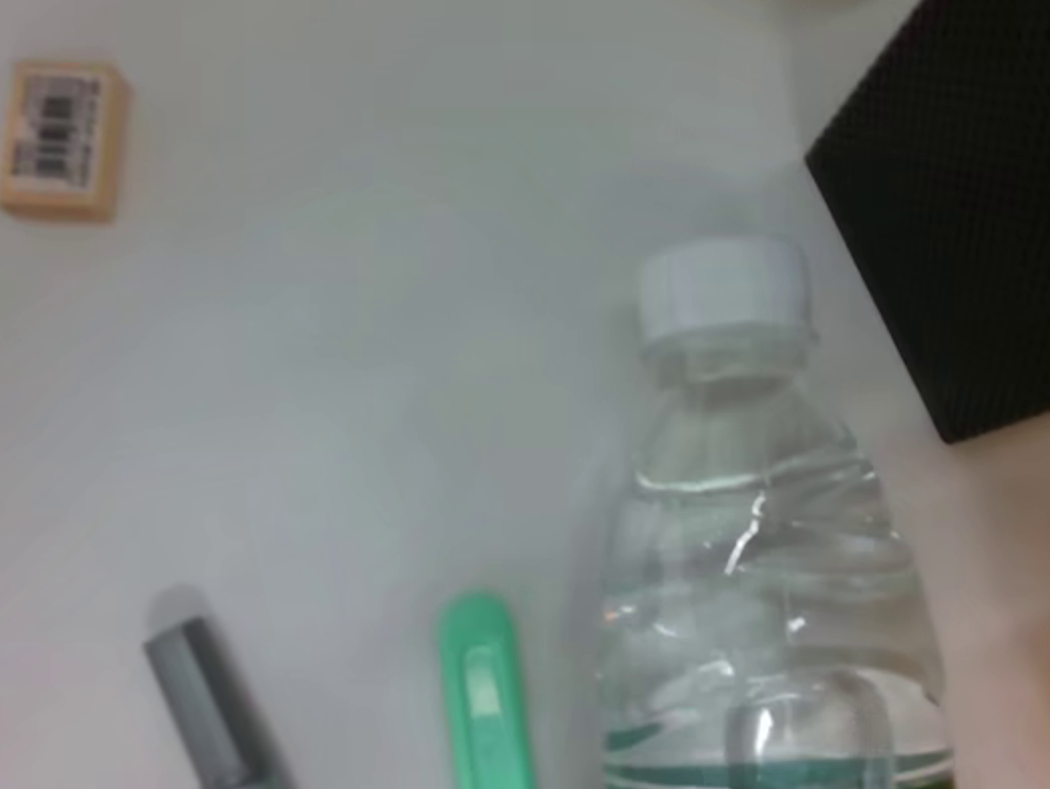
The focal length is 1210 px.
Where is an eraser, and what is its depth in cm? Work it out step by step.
Position in the image: (63, 137)
Edges: (53, 219), (74, 63)
Size in pixels = √((74 - 53)² + (219 - 63)²) = 157 px
Physical size ≈ 3.4 cm
Distance from the camera = focal length × physical size / size in pixels = 1210 × 3.4 / 157 = 26.2 cm
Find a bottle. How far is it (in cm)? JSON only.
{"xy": [765, 536], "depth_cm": 20.5}
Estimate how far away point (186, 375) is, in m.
0.255
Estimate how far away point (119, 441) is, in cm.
25.2
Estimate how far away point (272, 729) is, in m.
0.241
